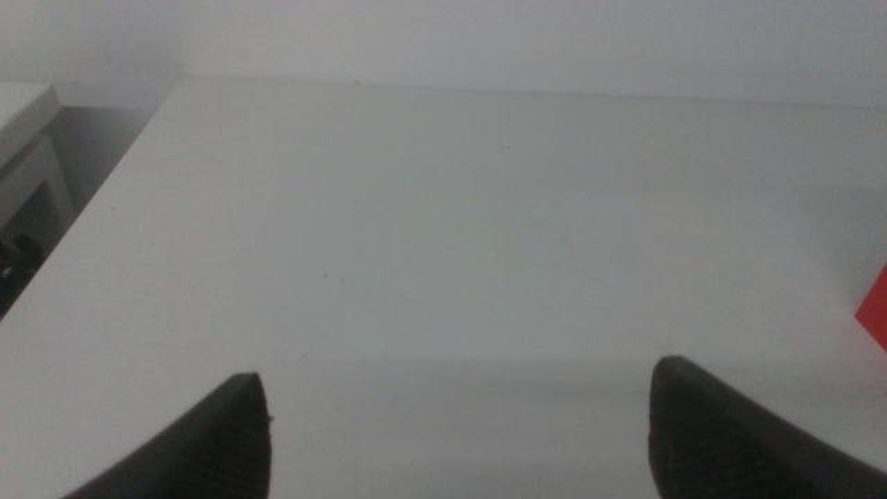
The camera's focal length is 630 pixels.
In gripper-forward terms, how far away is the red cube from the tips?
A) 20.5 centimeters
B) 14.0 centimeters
A)
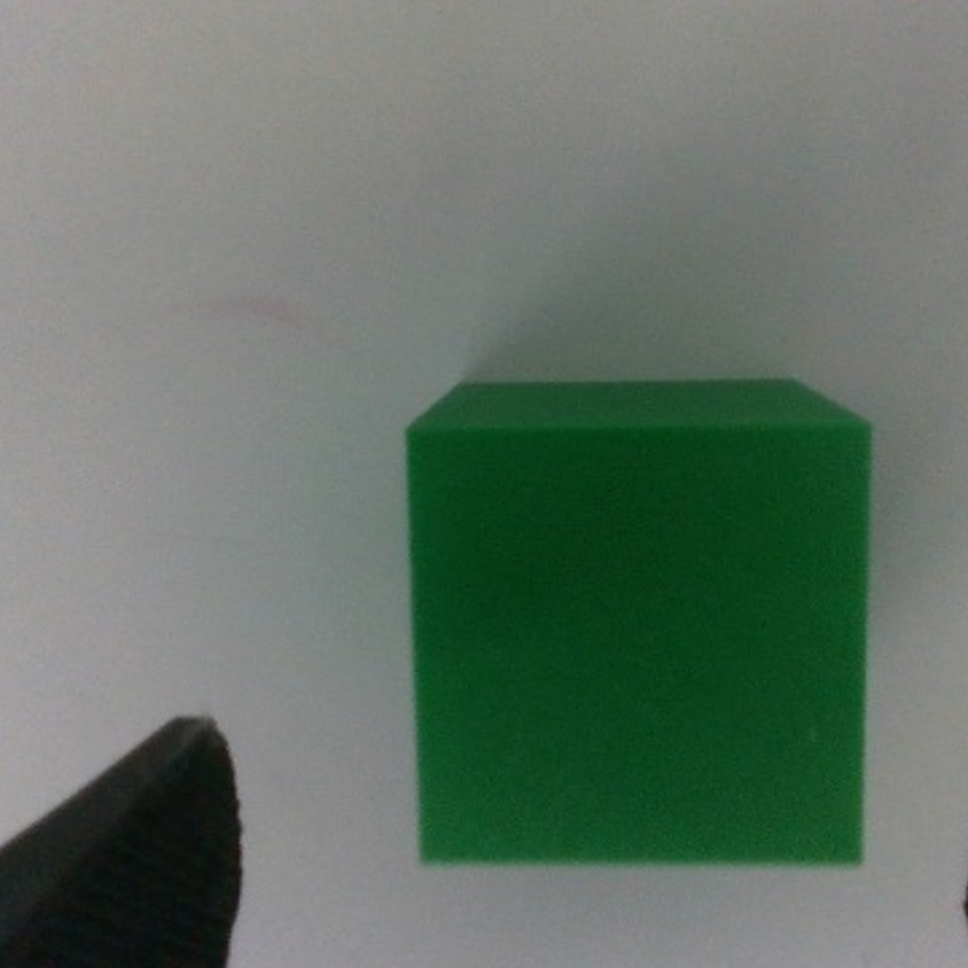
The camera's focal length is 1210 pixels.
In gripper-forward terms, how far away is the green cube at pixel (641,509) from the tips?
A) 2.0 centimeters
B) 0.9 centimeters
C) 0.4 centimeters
A)
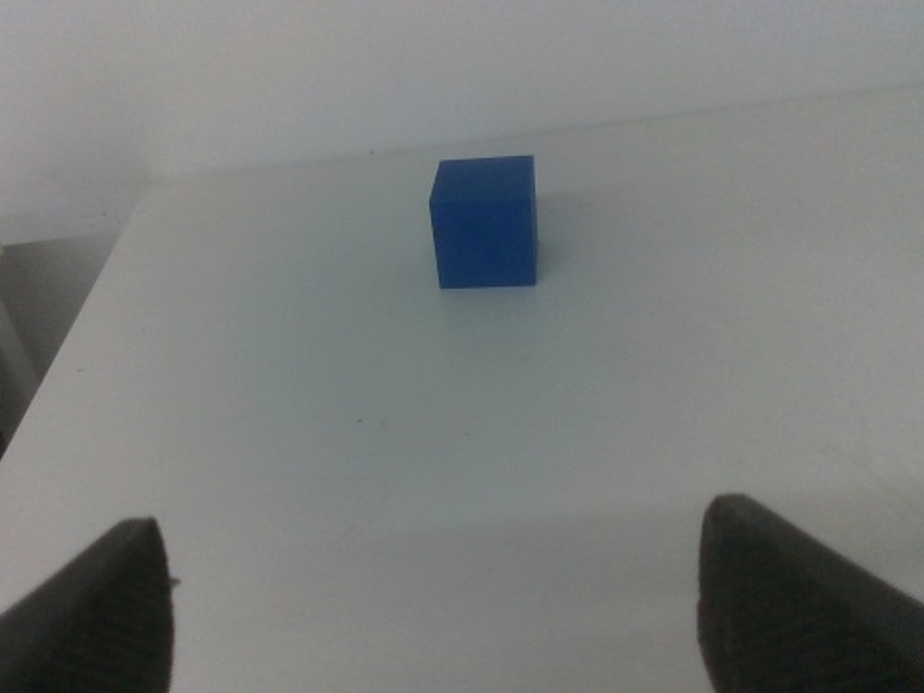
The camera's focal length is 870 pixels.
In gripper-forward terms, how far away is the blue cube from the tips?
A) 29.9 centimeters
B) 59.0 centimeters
A)
